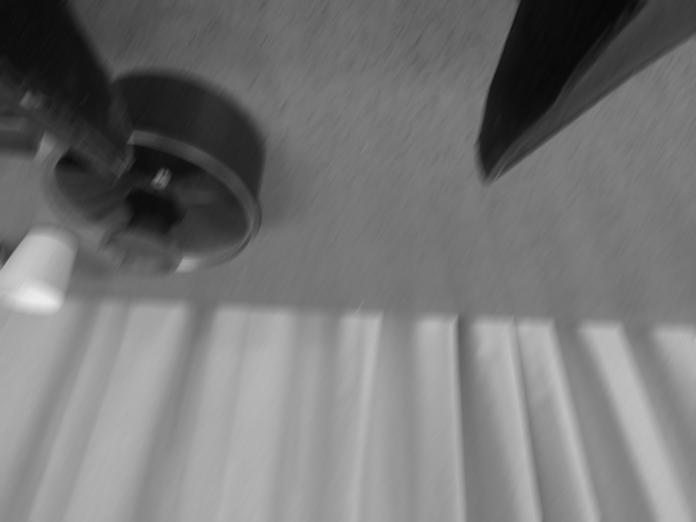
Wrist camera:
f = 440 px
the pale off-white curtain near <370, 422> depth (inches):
25.2
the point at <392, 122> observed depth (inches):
15.3
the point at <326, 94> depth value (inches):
14.4
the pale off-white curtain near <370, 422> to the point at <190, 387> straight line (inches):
11.2
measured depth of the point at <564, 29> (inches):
2.7
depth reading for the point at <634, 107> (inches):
14.8
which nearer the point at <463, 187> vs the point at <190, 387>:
point at <463, 187>
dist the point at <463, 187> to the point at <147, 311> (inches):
21.7
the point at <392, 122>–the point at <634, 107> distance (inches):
8.3
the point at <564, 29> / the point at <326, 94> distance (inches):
12.5
